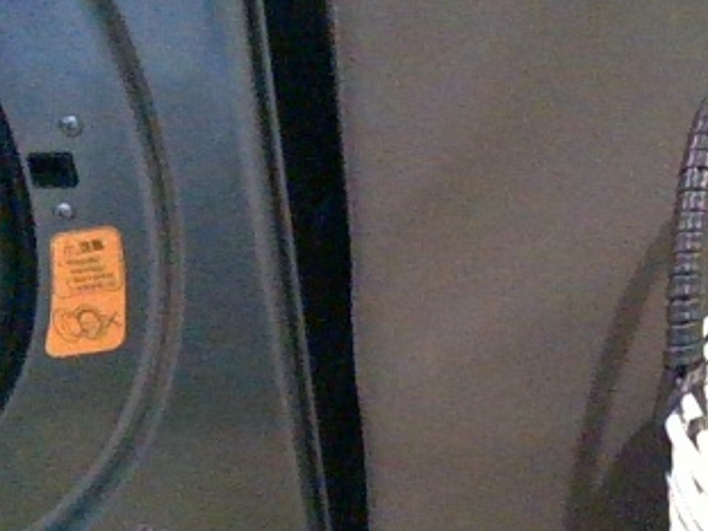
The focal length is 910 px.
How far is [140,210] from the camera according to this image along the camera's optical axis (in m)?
0.399

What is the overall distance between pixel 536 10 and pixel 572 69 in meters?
0.028

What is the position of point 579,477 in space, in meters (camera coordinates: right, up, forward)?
(0.119, -0.112, 0.465)

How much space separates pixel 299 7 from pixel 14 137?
0.129m

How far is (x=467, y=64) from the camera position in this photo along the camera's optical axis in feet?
1.238

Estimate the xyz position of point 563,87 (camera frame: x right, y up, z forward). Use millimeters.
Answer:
(87, 73, 376)

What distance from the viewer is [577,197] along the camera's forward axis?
0.396 meters

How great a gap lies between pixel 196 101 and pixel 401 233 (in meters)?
0.106

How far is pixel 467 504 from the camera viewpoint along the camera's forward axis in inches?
18.97

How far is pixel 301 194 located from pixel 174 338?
8.9 cm

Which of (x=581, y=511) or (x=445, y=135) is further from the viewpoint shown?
(x=581, y=511)

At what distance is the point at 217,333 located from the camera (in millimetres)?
421

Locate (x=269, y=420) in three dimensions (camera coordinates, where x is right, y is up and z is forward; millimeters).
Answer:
(-40, -75, 440)

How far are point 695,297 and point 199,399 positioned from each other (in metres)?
0.252

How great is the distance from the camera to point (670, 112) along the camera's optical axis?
1.230 ft

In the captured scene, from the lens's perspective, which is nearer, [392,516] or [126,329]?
[126,329]

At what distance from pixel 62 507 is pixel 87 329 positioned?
0.112 m

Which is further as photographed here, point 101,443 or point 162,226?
point 101,443

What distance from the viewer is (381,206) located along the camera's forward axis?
1.351 feet

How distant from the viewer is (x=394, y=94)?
0.387 meters

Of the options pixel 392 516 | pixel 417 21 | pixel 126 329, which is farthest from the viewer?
pixel 392 516

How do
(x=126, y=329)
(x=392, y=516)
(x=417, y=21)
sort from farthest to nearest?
(x=392, y=516) → (x=126, y=329) → (x=417, y=21)

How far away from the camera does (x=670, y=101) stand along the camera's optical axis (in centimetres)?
37.3
